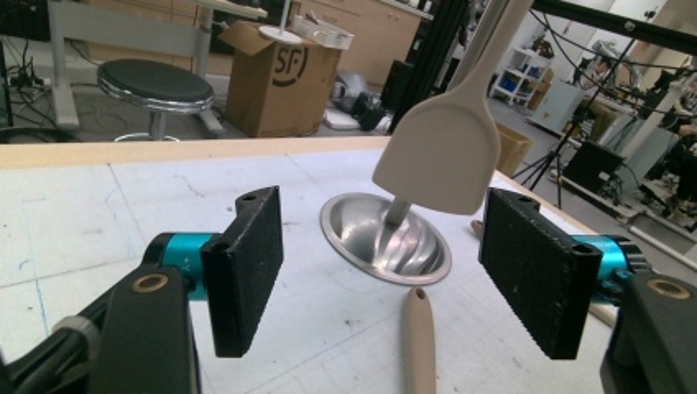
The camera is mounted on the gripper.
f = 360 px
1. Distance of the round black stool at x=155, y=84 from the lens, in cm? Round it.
105 centimetres.
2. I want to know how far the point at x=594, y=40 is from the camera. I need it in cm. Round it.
365 centimetres.
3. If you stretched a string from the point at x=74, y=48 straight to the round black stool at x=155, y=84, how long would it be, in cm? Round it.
146 centimetres.
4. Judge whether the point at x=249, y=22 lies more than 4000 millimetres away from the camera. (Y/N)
N.
